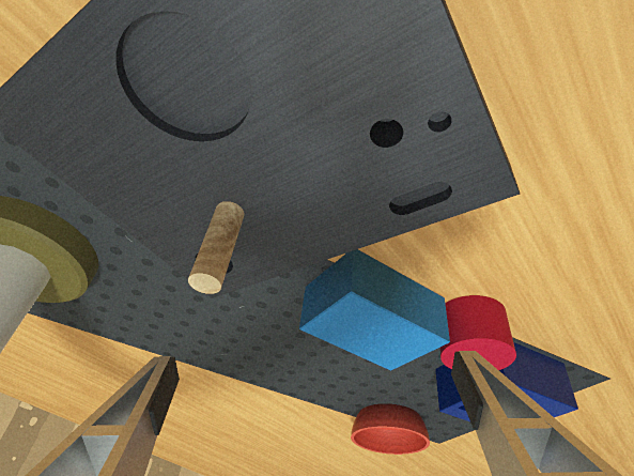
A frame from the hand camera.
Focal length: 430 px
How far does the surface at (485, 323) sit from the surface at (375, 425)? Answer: 0.191 meters
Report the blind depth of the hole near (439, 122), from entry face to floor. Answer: 0.008 meters
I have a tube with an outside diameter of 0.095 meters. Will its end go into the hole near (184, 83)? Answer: nope
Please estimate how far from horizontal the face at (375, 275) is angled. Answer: 90°
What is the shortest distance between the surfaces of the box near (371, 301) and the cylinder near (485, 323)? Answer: 0.006 meters
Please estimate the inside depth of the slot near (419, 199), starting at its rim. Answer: 0.007 meters
